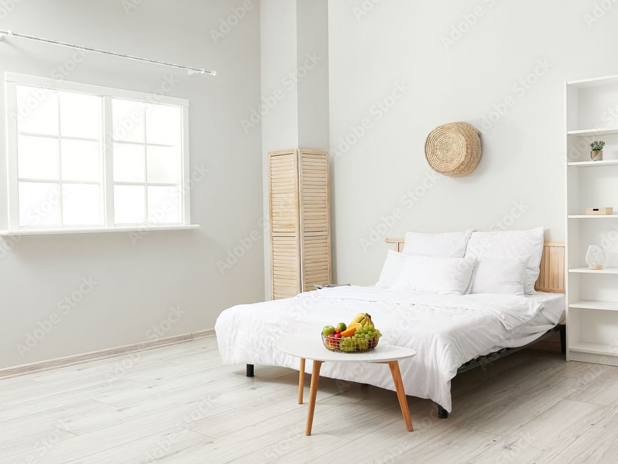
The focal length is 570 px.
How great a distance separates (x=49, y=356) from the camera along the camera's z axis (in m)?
4.34

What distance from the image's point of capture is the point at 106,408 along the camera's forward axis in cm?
336

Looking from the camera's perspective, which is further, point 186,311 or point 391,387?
point 186,311

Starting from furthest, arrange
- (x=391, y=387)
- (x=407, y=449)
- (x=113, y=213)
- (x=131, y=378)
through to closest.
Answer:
1. (x=113, y=213)
2. (x=131, y=378)
3. (x=391, y=387)
4. (x=407, y=449)

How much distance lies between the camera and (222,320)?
3983 millimetres

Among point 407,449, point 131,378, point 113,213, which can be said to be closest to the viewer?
point 407,449

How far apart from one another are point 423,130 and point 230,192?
1.98m

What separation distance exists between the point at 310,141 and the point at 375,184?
31.7 inches

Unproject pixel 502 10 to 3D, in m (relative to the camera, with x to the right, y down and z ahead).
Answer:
(1.63, -1.86, 4.73)

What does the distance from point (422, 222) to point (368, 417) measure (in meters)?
2.60

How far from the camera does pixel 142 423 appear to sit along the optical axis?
3.09 meters

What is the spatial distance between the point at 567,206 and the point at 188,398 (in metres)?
3.00

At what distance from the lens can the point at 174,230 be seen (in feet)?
17.0

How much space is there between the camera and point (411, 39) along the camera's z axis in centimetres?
536

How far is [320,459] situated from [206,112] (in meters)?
3.77

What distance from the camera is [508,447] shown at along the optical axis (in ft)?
8.62

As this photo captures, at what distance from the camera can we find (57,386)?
152 inches

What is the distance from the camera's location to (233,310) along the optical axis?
157 inches

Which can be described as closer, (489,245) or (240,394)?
(240,394)

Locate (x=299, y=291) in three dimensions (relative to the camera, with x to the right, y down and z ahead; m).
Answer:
(-0.09, 0.59, 5.59)

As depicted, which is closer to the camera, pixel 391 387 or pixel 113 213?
pixel 391 387

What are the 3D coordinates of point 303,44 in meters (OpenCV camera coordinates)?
(-0.06, -1.90, 5.74)

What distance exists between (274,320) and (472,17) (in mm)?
3203
